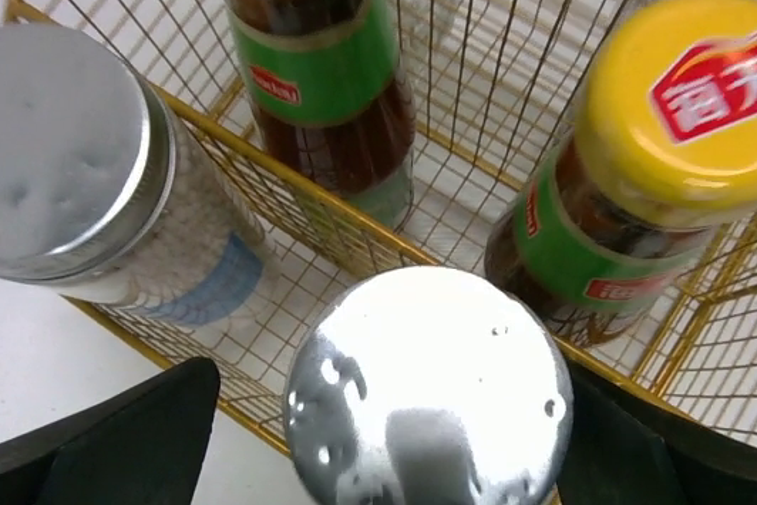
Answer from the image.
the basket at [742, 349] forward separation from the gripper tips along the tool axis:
7.6 centimetres.
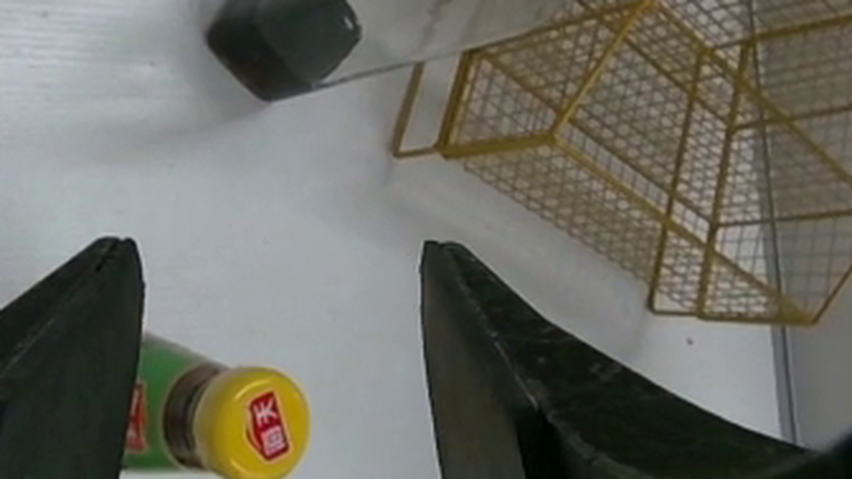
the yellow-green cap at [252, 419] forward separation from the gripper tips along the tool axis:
3.5 centimetres.
